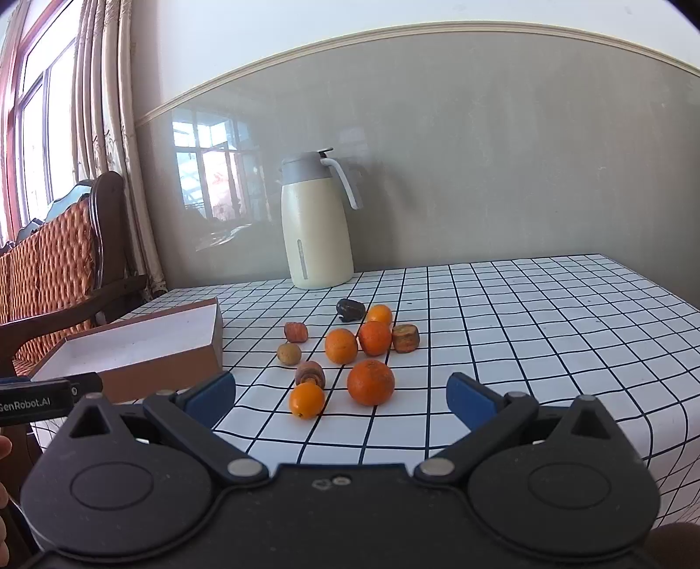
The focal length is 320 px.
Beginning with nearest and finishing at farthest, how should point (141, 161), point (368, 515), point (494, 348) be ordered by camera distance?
point (368, 515) < point (494, 348) < point (141, 161)

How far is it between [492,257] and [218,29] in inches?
38.45

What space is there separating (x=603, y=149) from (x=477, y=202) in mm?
370

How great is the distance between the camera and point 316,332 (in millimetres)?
459

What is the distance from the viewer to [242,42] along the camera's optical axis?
0.653 m

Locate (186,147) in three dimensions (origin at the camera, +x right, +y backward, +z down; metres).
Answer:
(-0.440, -0.776, -0.422)

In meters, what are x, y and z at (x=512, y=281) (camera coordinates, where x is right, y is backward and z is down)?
(0.300, -0.520, -0.027)

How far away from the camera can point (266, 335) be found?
0.473m

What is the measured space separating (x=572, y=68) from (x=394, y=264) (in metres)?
0.683

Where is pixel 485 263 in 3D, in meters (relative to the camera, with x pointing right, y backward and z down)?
(0.303, -0.643, -0.071)

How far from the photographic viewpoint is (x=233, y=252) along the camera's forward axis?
83.6 centimetres

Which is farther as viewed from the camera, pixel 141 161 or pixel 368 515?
pixel 141 161

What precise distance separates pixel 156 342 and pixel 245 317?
16.9 cm

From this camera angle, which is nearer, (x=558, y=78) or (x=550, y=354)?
(x=550, y=354)

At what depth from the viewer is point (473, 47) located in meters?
0.533

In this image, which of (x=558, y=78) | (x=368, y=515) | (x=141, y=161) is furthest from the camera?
(x=141, y=161)

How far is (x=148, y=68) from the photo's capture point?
733mm

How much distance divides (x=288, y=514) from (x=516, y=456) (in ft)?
0.152

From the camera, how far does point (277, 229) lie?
30.89 inches

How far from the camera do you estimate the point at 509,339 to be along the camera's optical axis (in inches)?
13.43

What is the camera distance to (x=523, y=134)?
572mm

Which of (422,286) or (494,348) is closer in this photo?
(494,348)

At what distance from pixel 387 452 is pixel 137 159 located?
1.019m
